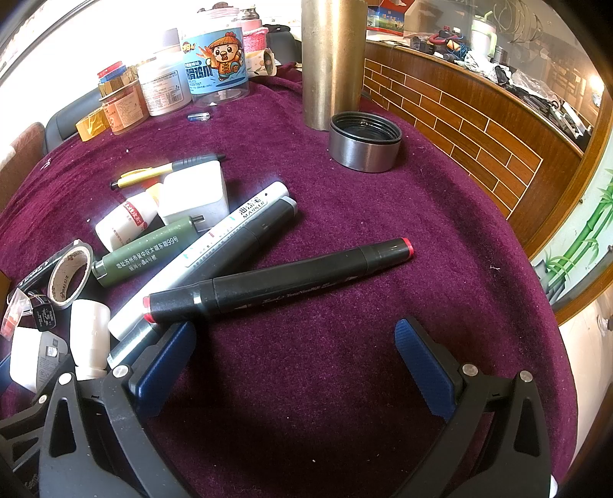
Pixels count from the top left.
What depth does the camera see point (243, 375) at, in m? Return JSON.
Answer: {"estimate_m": 0.098}
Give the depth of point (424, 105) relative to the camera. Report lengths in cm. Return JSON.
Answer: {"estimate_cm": 64.6}
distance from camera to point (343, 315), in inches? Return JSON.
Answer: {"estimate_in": 4.5}
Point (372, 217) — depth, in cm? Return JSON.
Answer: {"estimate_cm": 15.3}
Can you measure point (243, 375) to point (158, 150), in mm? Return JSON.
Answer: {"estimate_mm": 260}
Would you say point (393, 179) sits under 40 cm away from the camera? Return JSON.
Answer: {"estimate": true}
